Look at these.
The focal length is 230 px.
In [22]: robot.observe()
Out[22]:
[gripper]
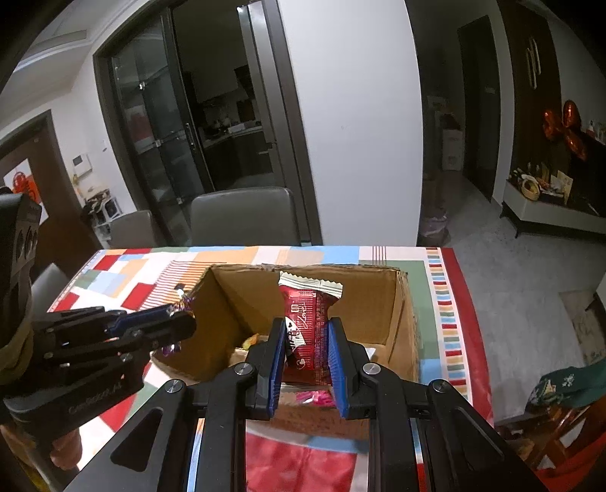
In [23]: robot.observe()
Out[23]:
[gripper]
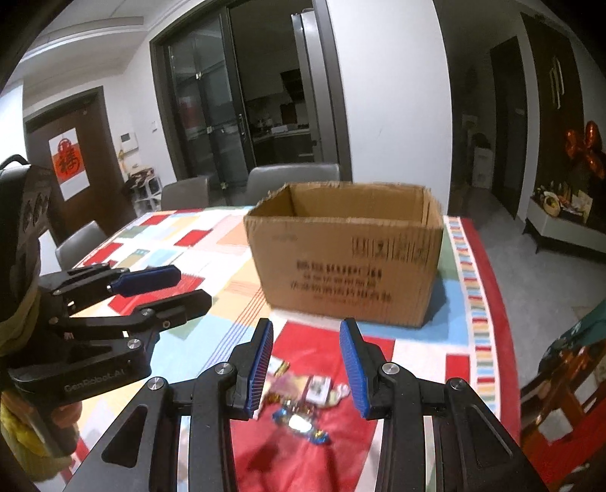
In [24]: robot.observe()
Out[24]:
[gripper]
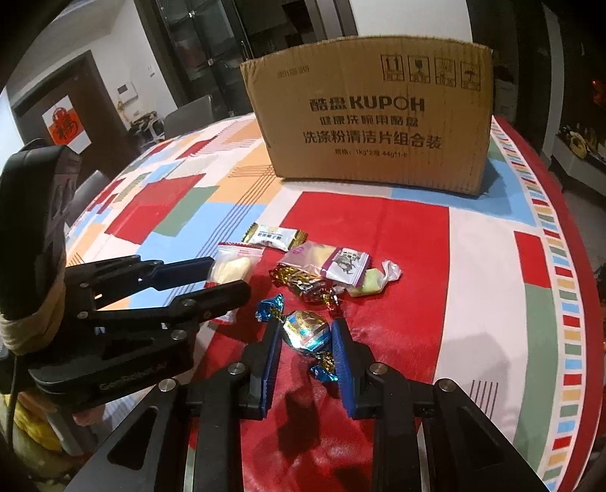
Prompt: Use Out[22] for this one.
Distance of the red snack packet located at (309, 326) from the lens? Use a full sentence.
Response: The depth of the red snack packet located at (309, 326) is 0.1 m.

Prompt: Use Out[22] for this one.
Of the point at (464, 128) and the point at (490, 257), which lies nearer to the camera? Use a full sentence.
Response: When the point at (464, 128) and the point at (490, 257) are compared by distance to the camera, the closer is the point at (490, 257).

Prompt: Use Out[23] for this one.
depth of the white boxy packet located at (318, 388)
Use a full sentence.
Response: The distance between the lens and the white boxy packet located at (318, 388) is 0.2 m.

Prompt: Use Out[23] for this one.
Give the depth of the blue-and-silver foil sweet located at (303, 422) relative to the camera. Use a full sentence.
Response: The blue-and-silver foil sweet located at (303, 422) has a depth from the camera of 0.2 m.

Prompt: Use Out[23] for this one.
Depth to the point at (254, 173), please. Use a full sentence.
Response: Measured from the camera, the point at (254, 173) is 0.8 m away.

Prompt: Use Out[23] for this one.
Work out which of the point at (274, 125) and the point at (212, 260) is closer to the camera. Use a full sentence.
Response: Looking at the point at (274, 125) and the point at (212, 260), the camera sits closer to the point at (212, 260).

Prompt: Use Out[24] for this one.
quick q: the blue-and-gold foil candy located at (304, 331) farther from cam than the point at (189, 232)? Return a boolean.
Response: false

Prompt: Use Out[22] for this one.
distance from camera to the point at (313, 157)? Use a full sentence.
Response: From the lens, the point at (313, 157) is about 1.2 m away.

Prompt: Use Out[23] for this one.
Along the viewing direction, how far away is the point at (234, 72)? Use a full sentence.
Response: Relative to the camera, the point at (234, 72) sits at a depth of 1.3 m.

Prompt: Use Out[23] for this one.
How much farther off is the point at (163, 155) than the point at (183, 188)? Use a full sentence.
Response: The depth of the point at (163, 155) exceeds that of the point at (183, 188) by 0.8 m.

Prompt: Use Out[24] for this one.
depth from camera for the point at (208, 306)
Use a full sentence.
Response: From the lens, the point at (208, 306) is about 0.1 m away.

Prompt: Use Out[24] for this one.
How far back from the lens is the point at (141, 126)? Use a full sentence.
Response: The point at (141, 126) lies at roughly 1.6 m from the camera.

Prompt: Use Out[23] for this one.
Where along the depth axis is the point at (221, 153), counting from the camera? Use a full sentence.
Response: Looking through the camera, the point at (221, 153) is about 1.7 m away.

